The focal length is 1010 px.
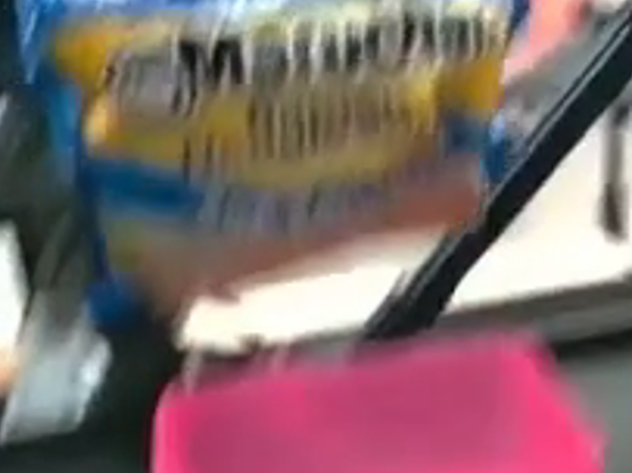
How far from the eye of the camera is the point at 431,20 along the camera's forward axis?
0.254 metres

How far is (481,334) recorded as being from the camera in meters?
0.629

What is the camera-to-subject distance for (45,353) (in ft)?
2.144

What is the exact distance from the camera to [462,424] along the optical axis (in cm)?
49.6

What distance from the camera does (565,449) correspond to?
16.38 inches

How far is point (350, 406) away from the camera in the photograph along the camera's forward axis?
0.495 m
